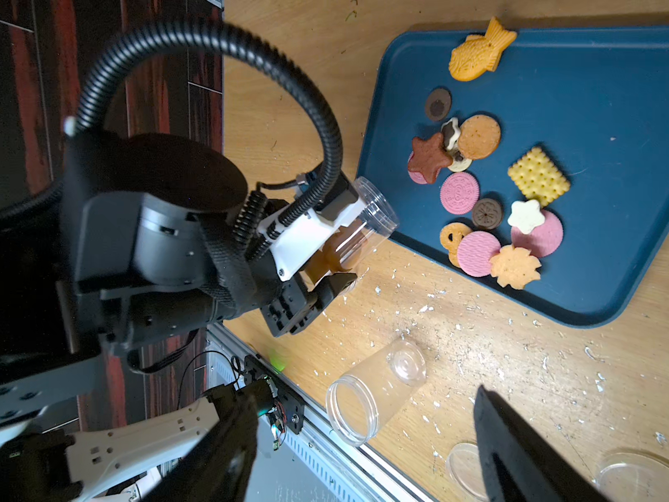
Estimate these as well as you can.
Q: What is the Euclidean distance between the spot at (585, 316) and the spot at (556, 434)?
A) 0.116 m
B) 0.041 m
C) 0.082 m
D) 0.058 m
A: A)
Q: In this picture, how far from the camera is the spot at (267, 231)?
A) 0.212 m
B) 0.696 m
C) 1.261 m
D) 0.384 m
A: A)
Q: what is distance of the spot at (372, 140) to the camera
A) 0.216 m
B) 0.369 m
A: B)
Q: Would you say the spot at (556, 434) is behind the spot at (412, 33), depth-wise, from the camera's view?
A) Yes
B) No
A: B)
